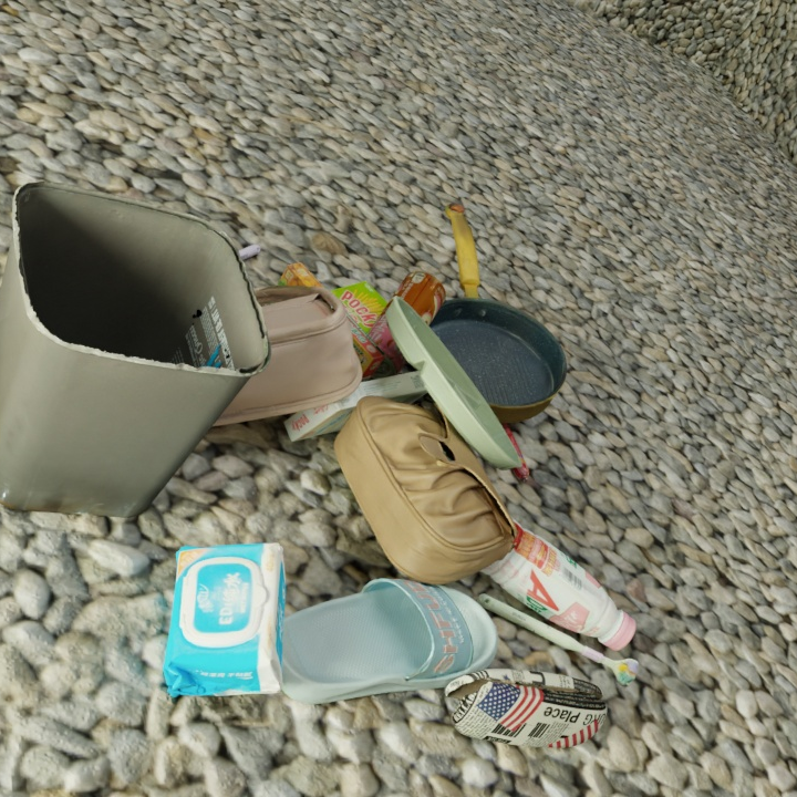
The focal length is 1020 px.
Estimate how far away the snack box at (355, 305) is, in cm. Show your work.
Opposite edges: (291, 263), (390, 372)
True size across the view ≈ 16.9 cm
Size in pixels = √((390 - 291)² + (372 - 263)²) = 147 px
Depth = focal length · true size / size in pixels = 1020 · 16.9 / 147 = 117.3 cm
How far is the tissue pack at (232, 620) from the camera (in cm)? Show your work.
Opposite edges: (223, 545), (223, 696)
True size across the view ≈ 12.2 cm
Size in pixels = 696 - 545 = 151 px
Depth = focal length · true size / size in pixels = 1020 · 12.2 / 151 = 82.4 cm
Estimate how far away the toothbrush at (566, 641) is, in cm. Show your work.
Opposite edges: (476, 600), (638, 672)
True size across the view ≈ 18.3 cm
Size in pixels = √((638 - 476)² + (672 - 600)²) = 177 px
Depth = focal length · true size / size in pixels = 1020 · 18.3 / 177 = 105.5 cm
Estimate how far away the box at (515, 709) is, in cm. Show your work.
Opposite edges: (445, 702), (605, 715)
True size across the view ≈ 14.6 cm
Size in pixels = √((605 - 445)² + (715 - 702)²) = 161 px
Depth = focal length · true size / size in pixels = 1020 · 14.6 / 161 = 92.5 cm
